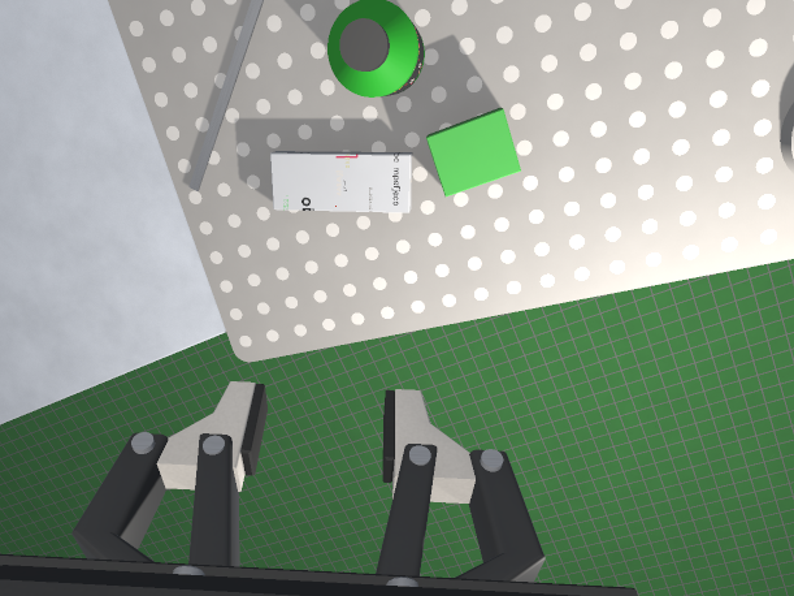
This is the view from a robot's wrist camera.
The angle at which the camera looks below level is 70 deg.
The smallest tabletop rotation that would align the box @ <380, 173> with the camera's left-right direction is 1 deg.
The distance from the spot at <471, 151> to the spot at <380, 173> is 7.8 centimeters.
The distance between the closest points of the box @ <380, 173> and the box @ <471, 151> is 1.7 centimeters.
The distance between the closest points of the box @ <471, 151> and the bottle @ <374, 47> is 4.1 centimeters.
